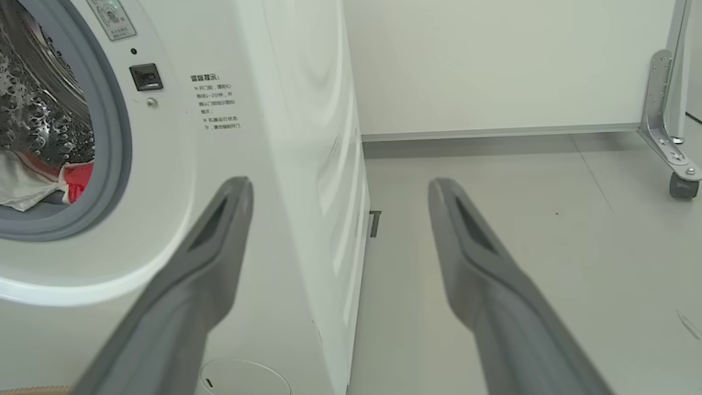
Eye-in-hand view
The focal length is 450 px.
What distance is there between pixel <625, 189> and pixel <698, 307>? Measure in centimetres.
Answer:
They're about 29.1 cm apart.
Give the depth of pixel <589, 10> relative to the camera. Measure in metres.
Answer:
Around 0.790 m.
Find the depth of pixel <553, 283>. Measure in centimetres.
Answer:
Looks like 69.2 cm.
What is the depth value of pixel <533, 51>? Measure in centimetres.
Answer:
Depth: 84.2 cm.
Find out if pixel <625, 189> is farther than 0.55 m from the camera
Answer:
Yes
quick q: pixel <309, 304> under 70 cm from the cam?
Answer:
Yes
